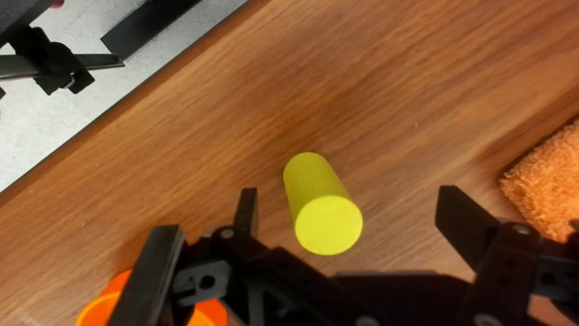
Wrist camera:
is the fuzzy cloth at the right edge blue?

no, it's orange

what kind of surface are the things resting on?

they're on a brown wood-grain tabletop.

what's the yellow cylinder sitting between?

it's between the two black gripper fingers.

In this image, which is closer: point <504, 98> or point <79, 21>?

point <504, 98>

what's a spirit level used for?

it's used to check whether a surface is level or plumb.

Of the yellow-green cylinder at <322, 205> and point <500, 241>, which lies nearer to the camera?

point <500, 241>

